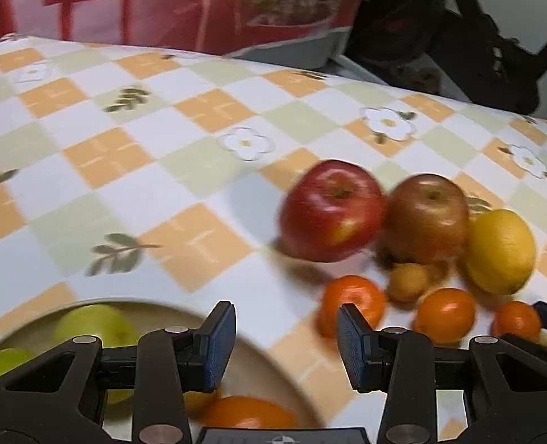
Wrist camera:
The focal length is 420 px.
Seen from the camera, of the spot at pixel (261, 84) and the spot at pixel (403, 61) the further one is the spot at pixel (403, 61).
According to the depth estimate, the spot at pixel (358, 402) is 21.9 cm from the camera.
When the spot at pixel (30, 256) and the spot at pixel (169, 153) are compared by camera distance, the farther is the spot at pixel (169, 153).
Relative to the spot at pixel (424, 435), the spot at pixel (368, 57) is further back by 131.4 cm.
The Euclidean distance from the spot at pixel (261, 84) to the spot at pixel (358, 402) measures 31.6 cm.
